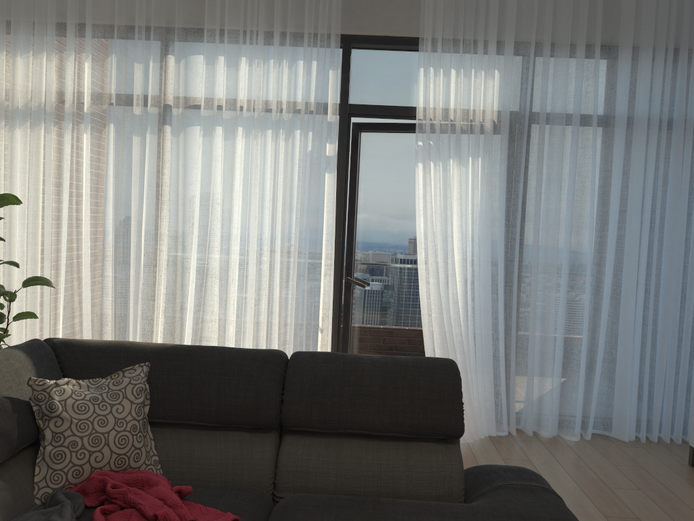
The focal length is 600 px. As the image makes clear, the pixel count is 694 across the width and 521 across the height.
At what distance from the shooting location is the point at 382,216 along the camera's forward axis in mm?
4161

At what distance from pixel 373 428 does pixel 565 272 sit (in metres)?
2.12

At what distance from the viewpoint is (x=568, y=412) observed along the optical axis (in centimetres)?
371

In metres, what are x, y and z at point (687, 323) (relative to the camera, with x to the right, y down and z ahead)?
(2.09, 0.39, 3.70)

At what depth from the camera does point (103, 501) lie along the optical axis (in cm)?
172

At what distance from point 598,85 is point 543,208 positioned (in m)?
0.80

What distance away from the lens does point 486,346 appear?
144 inches

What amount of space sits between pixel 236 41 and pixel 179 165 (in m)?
0.83

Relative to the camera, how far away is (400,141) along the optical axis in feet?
13.5

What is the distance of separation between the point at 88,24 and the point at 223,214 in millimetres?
1401

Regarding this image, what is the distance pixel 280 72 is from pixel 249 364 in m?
2.16

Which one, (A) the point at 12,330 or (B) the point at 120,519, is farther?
(A) the point at 12,330

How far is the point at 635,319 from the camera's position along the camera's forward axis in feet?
12.2

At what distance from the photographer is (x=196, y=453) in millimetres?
2061

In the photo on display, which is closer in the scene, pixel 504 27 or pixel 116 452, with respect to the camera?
pixel 116 452

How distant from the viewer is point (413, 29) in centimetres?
381

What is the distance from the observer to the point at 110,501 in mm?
1712

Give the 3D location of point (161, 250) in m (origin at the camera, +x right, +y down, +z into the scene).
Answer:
(-1.19, -0.06, 3.87)

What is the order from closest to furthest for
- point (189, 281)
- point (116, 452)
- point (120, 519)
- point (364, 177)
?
point (120, 519) → point (116, 452) → point (189, 281) → point (364, 177)

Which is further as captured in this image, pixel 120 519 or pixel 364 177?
pixel 364 177

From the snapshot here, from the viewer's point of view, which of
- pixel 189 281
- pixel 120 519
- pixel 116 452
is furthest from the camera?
pixel 189 281

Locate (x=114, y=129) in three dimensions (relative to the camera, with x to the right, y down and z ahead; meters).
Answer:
(-1.43, -0.80, 3.71)

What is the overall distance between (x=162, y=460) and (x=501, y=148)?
2.61 metres
